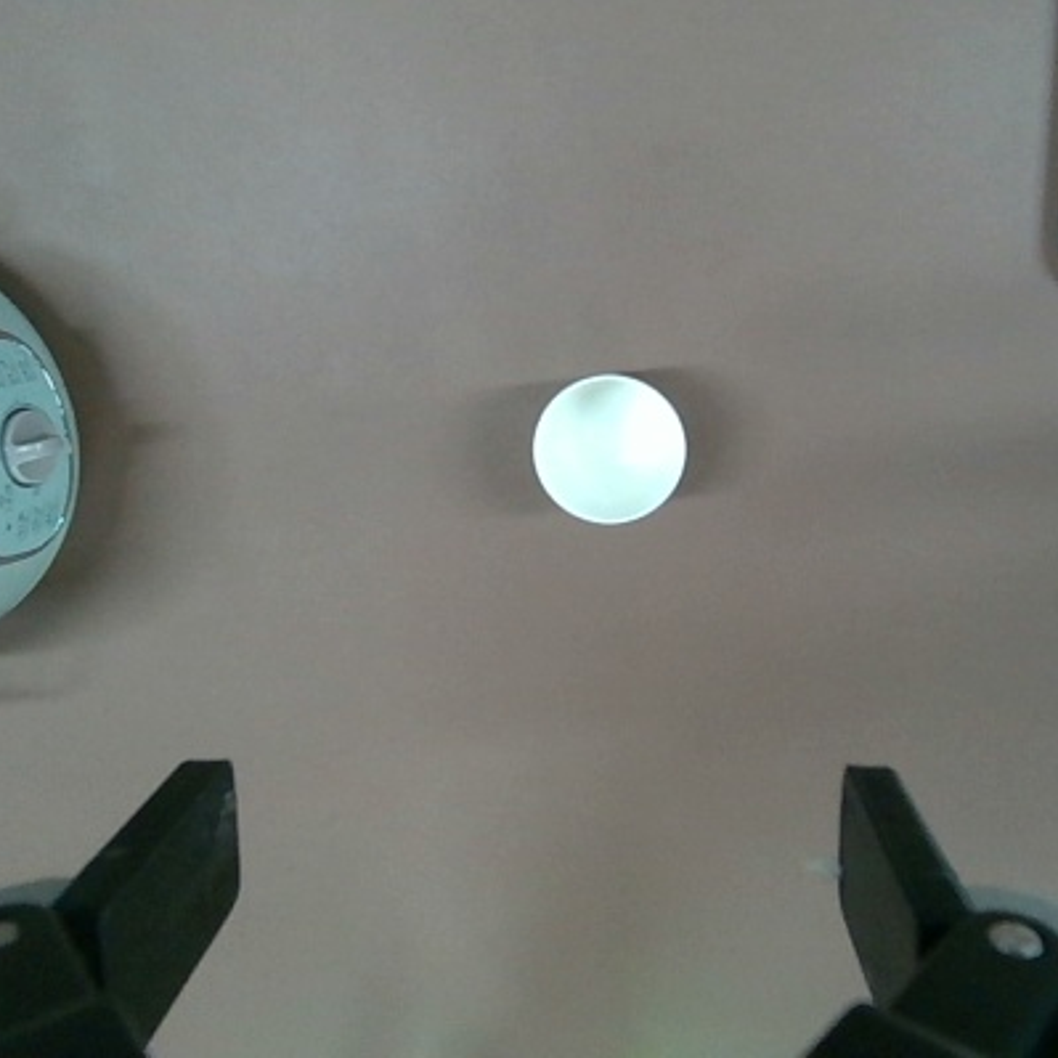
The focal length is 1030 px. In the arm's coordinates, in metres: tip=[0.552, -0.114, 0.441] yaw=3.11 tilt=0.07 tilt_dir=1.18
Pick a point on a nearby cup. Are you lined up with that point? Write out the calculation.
Nearby cup: pixel (608, 452)
Going straight down, the gripper lands at: (599, 448)
Error right in the image ≈ 0.004 m
Error up in the image ≈ -0.002 m
Image right, in the arm's axes = (cos(yaw), sin(yaw)) = (cos(3.11), sin(3.11)) = (-1.000, 0.032)
Image up, in the arm's axes = (-sin(yaw), cos(yaw)) = (-0.032, -1.000)
Move = error right × image right + error up × image up = 0.004 × (-1.000, 0.032) + (-0.002) × (-0.032, -1.000) = (-0.004, 0.002) m
Target = tip + move = (0.552, -0.114) + (-0.004, 0.002) = (0.548, -0.112) m
Distance to move = √((-0.004)² + 0.002²) = 0.004 m
Lined up (within 0.02 m)? 0.004 < 0.02, so yes
